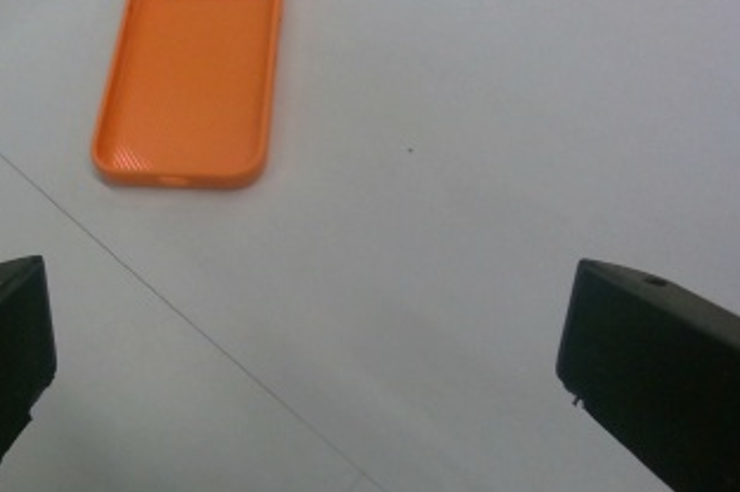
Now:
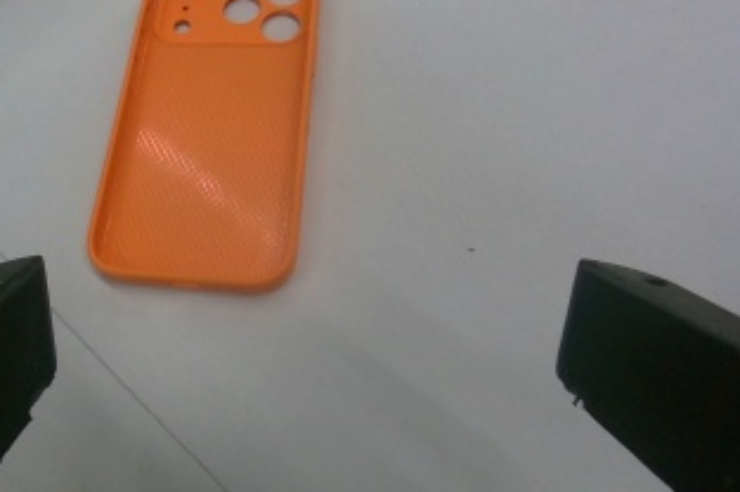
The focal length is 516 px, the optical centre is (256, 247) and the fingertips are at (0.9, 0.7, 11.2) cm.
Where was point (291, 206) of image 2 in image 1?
[261, 116]
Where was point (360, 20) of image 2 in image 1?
out of view
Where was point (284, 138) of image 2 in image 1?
[256, 68]
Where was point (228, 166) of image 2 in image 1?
[208, 90]
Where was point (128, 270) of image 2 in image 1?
[126, 169]
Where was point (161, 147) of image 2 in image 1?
[152, 77]
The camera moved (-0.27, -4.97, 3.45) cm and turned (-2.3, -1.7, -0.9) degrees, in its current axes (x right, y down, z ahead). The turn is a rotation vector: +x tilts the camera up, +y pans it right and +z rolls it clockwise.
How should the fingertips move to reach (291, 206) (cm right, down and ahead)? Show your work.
In image 1: (261, 116)
Lens distortion: small
Corrected for the turn = (261, 116) rotated by (2.3, 1.7, 0.9) degrees = (279, 94)
Disparity in y = 94 - 206 = -112 px
Pixels from centre = 94 - 247 = -153 px
Depth = (focal length · move down - pixels from centre · move ahead) / disparity = (516 · (-4.97) - (-153) · 3.45) / (-112) = (-2564.52 - (-527.85)) / (-112) = -2036.67 / (-112) = 18.2 cm
Right of the camera = (x - centre x) · depth / focal length = (291 - 256) · 18.2 / 516 = 1.2 cm
Down from the camera = (y - centre y) · depth / focal length = (206 - 247) · 18.2 / 516 = -1.4 cm
From the fingertips = (right, down, depth) - fingertips = (1.2, -1.4, 18.2) - (0.9, 0.7, 11.2) = (0.3, -2.1, 7.0) cm
Between the fingers? no
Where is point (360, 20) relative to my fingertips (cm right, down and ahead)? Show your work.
In image 1: out of view, so can't triangulate
Depth by eye ≈ 21.8 cm
Right of the camera = (x - centre x) · depth / focal length = (360 - 256) · 21.8 / 516 = 4.4 cm
Down from the camera = (y - centre y) · depth / focal length = (20 - 247) · 21.8 / 516 = -9.6 cm
From the fingertips = (right, down, depth) - fingertips = (4.4, -9.6, 21.8) - (0.9, 0.7, 11.2) = (3.5, -10.3, 10.6) cm
Between the fingers? no
